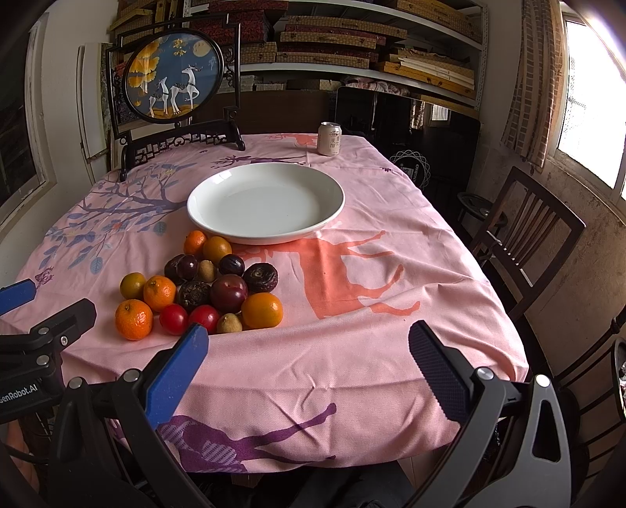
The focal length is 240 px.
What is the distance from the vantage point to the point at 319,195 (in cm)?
41.9

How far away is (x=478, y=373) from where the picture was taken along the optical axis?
0.060m

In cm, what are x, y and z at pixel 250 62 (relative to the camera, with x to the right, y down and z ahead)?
(-33.0, -108.8, 100.5)

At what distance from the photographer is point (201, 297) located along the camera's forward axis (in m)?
0.229

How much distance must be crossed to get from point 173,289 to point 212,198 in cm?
21.5

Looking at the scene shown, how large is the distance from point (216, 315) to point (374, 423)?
175 mm

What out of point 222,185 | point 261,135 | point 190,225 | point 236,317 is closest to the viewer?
point 236,317

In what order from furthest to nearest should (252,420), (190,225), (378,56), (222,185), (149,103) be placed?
(378,56) > (149,103) > (222,185) > (190,225) > (252,420)

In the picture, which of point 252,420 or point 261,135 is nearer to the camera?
point 252,420

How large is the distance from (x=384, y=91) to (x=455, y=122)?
480 millimetres

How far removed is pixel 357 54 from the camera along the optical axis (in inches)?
40.75

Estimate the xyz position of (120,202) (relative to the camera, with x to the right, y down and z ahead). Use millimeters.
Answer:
(-431, -121, 414)

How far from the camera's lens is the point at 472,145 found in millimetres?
1178

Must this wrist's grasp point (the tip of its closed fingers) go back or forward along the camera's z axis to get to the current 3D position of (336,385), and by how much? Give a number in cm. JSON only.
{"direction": "forward", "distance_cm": 5.1}

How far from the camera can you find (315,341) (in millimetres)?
215

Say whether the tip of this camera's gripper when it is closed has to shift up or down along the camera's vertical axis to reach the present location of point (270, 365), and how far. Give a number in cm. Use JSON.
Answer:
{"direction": "down", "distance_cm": 6.0}

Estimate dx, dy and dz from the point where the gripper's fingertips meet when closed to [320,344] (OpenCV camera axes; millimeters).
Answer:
(9, 47, 85)

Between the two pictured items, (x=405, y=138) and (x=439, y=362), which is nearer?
(x=439, y=362)

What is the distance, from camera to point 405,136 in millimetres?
1195

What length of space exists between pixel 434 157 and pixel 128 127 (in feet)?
6.485

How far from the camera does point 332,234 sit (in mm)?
350

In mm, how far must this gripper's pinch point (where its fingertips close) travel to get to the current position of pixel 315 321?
116

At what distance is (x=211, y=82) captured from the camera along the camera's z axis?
532 mm

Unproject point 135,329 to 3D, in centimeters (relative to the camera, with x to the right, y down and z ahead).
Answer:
(-17.1, 7.3, 18.3)

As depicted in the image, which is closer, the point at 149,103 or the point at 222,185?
the point at 222,185

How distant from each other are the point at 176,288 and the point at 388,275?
0.832 ft

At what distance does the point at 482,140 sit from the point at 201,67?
5.418 ft
